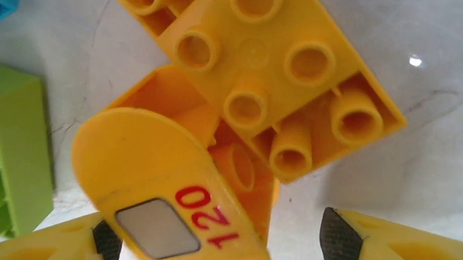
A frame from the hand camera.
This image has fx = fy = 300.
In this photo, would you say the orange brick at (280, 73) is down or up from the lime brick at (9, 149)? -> Up.
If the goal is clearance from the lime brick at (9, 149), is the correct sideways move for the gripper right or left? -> Right.
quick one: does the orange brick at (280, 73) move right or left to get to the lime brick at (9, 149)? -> Left.
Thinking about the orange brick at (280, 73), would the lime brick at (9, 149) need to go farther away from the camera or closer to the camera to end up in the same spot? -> Closer.
